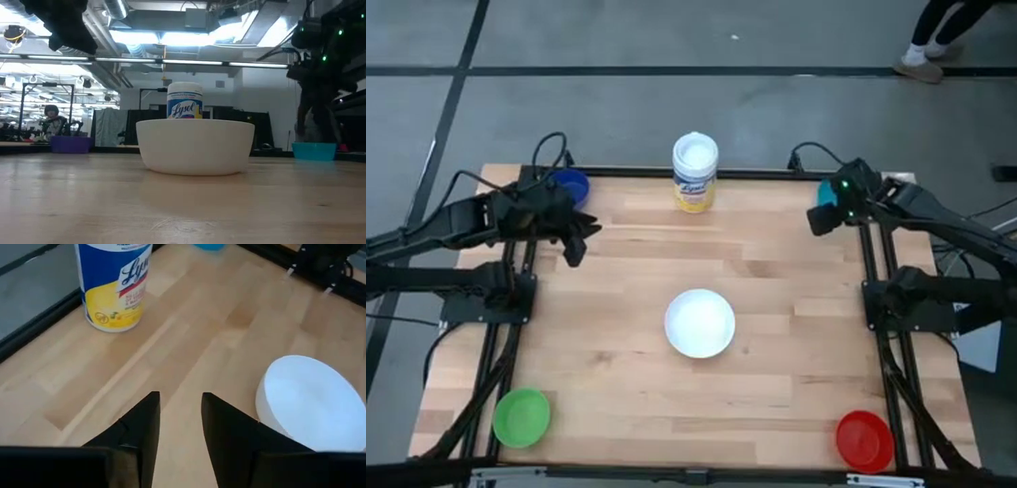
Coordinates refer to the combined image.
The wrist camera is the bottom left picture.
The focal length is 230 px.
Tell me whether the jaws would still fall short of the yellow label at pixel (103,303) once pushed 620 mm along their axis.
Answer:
Nope.
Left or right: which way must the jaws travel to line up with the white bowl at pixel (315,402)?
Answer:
The answer is right.
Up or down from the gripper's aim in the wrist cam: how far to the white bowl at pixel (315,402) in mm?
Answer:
Estimate: 140 mm down.
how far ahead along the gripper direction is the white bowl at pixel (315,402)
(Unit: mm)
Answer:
242 mm ahead.
